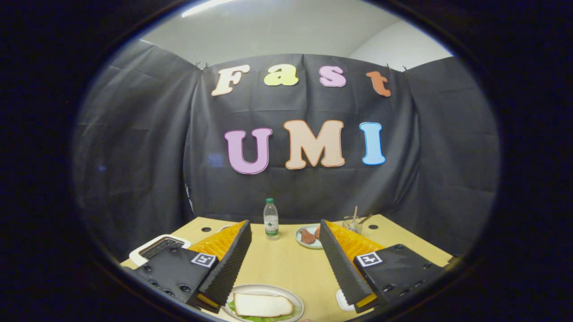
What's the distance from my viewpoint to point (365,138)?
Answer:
Close to 86.0 centimeters.
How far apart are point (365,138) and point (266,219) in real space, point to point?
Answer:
Around 80.3 centimeters, point to point.
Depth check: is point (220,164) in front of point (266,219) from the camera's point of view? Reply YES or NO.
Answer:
NO
